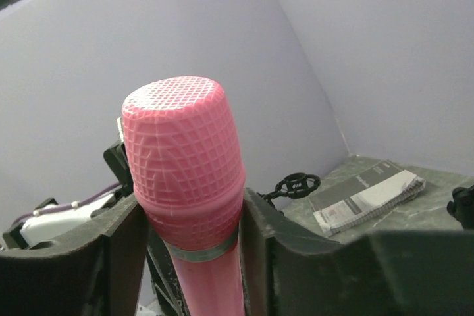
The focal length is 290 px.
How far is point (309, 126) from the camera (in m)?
0.918
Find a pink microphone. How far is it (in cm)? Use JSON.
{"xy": [180, 134], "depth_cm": 9.5}
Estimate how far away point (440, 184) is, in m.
0.649
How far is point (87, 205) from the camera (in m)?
0.406
